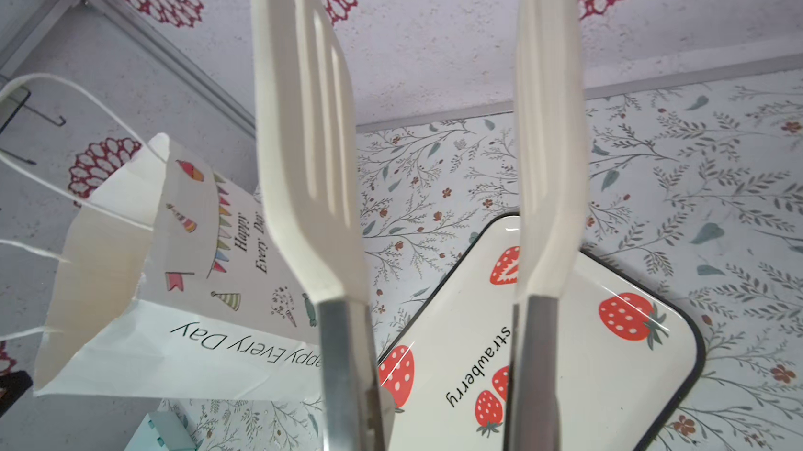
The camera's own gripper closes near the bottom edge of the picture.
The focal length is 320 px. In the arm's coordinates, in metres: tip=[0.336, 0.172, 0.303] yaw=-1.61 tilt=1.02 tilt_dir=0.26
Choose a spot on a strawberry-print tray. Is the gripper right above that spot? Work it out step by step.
Strawberry-print tray: at (631, 345)
Going straight down, the gripper lands at: (441, 440)
Offset right in the picture: about 0.080 m
Offset up in the picture: about 0.076 m
Picture right, in the arm's axes = (cos(yaw), sin(yaw)) = (cos(-1.61), sin(-1.61)) = (-0.039, -0.999)
Picture up, in the arm's axes = (-sin(yaw), cos(yaw)) = (0.999, -0.039)
Move = offset right * picture right + offset up * picture up = 0.080 * (-0.039, -0.999) + 0.076 * (0.999, -0.039) = (0.073, -0.083) m
Goal = tip + move = (0.336, 0.172) + (0.073, -0.083) = (0.409, 0.089) m
Distance to move = sqrt(0.073^2 + (-0.083)^2) = 0.111 m
Lined up (within 0.02 m)? 0.111 >= 0.02, so no
